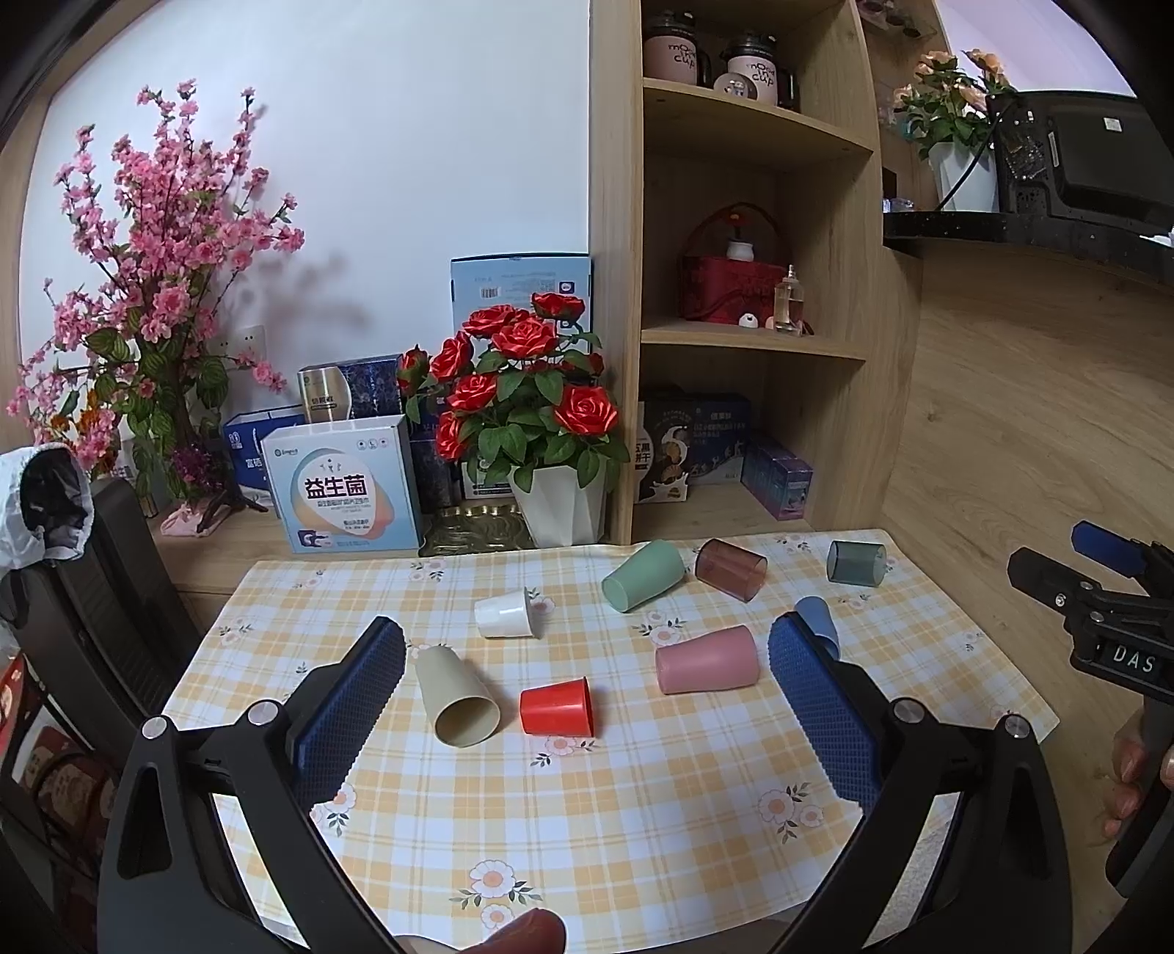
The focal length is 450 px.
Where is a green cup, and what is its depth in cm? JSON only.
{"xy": [644, 574], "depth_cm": 59.2}
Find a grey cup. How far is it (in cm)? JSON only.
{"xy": [855, 562], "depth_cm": 61.4}
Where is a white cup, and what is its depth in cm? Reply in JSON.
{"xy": [505, 615], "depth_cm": 52.2}
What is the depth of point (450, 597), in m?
0.62
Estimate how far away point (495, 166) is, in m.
0.74
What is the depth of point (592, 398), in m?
0.57
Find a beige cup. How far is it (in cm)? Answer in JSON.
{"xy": [456, 698], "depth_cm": 37.6}
